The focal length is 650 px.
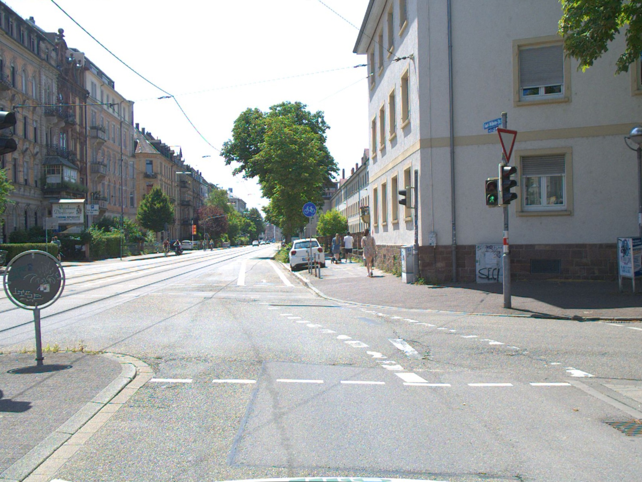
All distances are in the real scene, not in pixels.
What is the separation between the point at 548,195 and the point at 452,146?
119 inches

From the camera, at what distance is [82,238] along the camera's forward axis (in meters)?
51.0

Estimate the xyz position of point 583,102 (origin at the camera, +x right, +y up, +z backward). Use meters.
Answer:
(7.24, 3.65, -18.04)

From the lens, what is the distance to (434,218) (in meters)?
19.4

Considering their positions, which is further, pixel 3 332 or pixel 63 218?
pixel 63 218

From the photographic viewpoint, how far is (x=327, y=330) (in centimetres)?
1065

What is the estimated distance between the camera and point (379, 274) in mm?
23821

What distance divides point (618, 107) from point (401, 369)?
13074mm

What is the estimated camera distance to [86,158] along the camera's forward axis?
7031 cm

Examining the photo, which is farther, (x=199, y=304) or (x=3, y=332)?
(x=199, y=304)

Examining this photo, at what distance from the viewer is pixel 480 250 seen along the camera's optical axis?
61.1 feet

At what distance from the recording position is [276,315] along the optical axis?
13119mm

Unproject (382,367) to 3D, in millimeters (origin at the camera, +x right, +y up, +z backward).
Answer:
(742, -1464, -7920)

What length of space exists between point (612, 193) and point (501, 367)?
11.7m

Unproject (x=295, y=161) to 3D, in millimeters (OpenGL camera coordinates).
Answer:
(-1916, 5640, -48295)

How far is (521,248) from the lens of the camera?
18.6 meters

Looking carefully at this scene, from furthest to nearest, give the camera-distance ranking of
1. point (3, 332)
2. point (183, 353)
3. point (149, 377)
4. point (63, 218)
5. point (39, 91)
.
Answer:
1. point (39, 91)
2. point (63, 218)
3. point (3, 332)
4. point (183, 353)
5. point (149, 377)

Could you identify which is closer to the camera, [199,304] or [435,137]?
[199,304]

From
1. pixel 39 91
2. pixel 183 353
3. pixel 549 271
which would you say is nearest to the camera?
pixel 183 353

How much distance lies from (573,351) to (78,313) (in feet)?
31.4

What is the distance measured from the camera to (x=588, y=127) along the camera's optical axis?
18.0 metres

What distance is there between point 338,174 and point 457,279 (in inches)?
1606

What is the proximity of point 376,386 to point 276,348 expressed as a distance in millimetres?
2595
